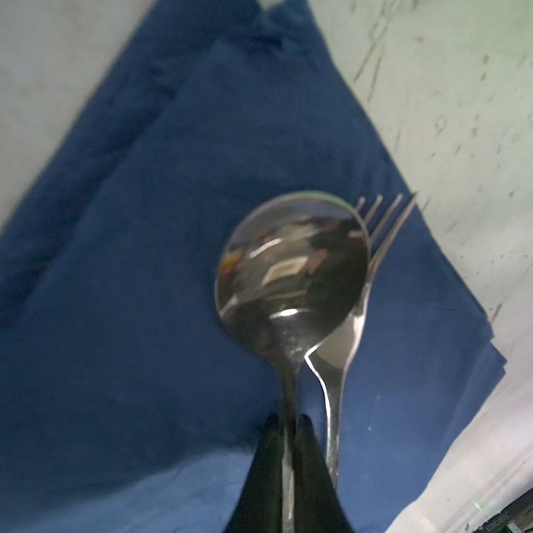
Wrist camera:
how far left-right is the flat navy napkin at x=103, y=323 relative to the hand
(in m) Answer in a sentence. Compared with the fingertips, the flat navy napkin at x=103, y=323 sits off to the side by 0.038 m to the left.
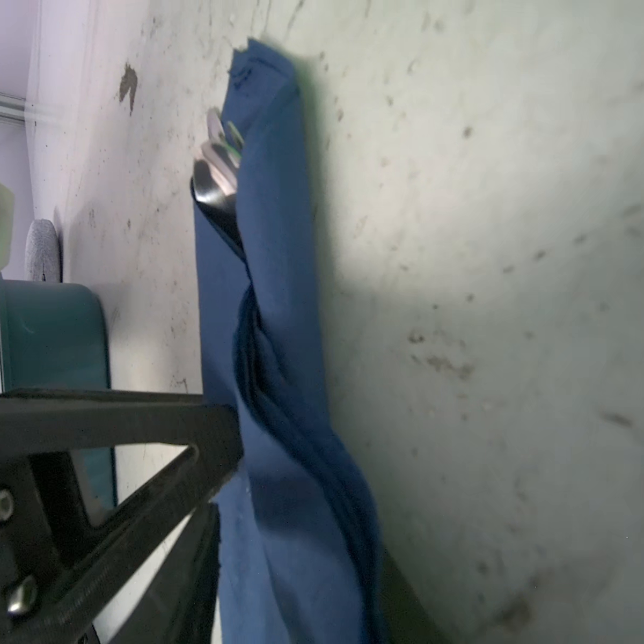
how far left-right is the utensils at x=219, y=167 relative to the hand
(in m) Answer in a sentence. Compared with the fingertips, the utensils at x=219, y=167 sits off to the side by 0.014 m to the left.
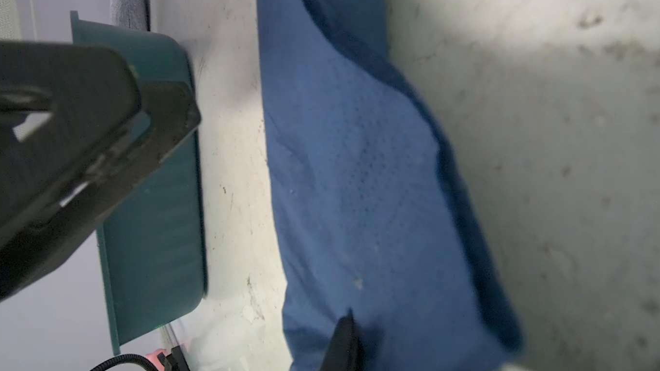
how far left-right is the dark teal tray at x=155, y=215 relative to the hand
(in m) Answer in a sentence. Compared with the fingertips, the dark teal tray at x=155, y=215 sits off to the side by 0.153 m to the left.
